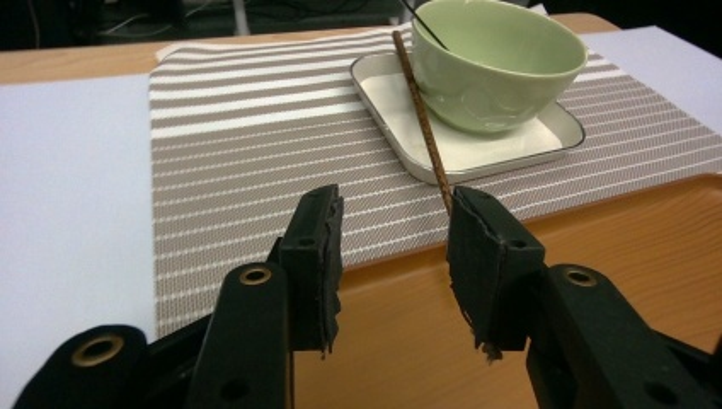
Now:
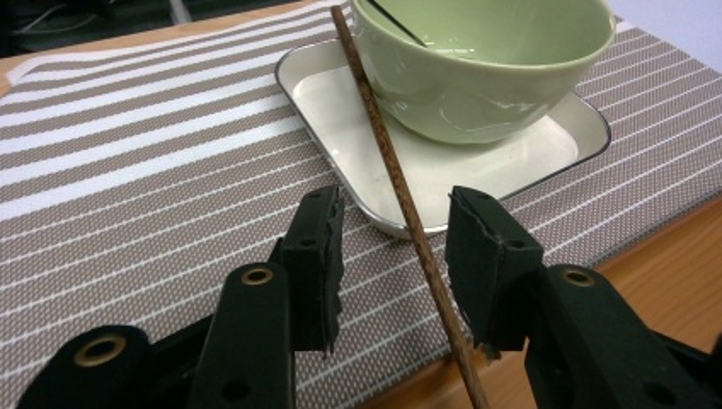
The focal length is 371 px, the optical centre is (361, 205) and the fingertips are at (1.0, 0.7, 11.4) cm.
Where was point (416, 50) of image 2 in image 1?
[451, 57]
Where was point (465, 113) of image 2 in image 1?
[480, 105]
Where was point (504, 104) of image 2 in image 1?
[506, 99]
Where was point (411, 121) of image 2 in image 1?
[444, 111]
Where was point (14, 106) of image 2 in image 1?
[165, 72]
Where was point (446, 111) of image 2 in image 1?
[468, 103]
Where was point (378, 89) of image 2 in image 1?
[423, 87]
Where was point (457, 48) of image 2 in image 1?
[478, 59]
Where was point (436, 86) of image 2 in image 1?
[462, 84]
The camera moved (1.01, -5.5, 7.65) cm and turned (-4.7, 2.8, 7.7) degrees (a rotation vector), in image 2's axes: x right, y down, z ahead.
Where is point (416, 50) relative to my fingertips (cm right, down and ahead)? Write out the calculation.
In image 1: (451, 57)
Lens distortion: small
Without the rotation = (451, 57) rotated by (4.7, -2.8, -7.7) degrees = (412, 12)
Parallax in y = 12 - 50 = -38 px
Pixels from centre = 12 - 205 = -193 px
Depth = (focal length * move down - pixels from centre * move ahead) / parallax = (371 * (-5.5) - (-193) * 7.65) / (-38) = (-2040.5 - (-1476.45)) / (-38) = -564.05 / (-38) = 14.8 cm
Right of the camera = (x - centre x) * depth / focal length = (416 - 361) * 14.8 / 371 = 2.2 cm
Down from the camera = (y - centre y) * depth / focal length = (50 - 205) * 14.8 / 371 = -6.2 cm
Offset = (right, down, depth) - fingertips = (2.2, -6.2, 14.8) - (1.0, 0.7, 11.4) = (1.2, -6.9, 3.4) cm
Between the fingers? no
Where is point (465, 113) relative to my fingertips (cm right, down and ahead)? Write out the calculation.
In image 1: (480, 105)
Lens distortion: small
Without the rotation = (480, 105) rotated by (4.7, -2.8, -7.7) degrees = (447, 59)
Parallax in y = 59 - 113 = -54 px
Pixels from centre = 59 - 205 = -146 px
Depth = (focal length * move down - pixels from centre * move ahead) / parallax = (371 * (-5.5) - (-146) * 7.65) / (-54) = (-2040.5 - (-1116.9)) / (-54) = -923.6 / (-54) = 17.1 cm
Right of the camera = (x - centre x) * depth / focal length = (465 - 361) * 17.1 / 371 = 4.8 cm
Down from the camera = (y - centre y) * depth / focal length = (113 - 205) * 17.1 / 371 = -4.2 cm
Offset = (right, down, depth) - fingertips = (4.8, -4.2, 17.1) - (1.0, 0.7, 11.4) = (3.8, -4.9, 5.7) cm
Between the fingers? no
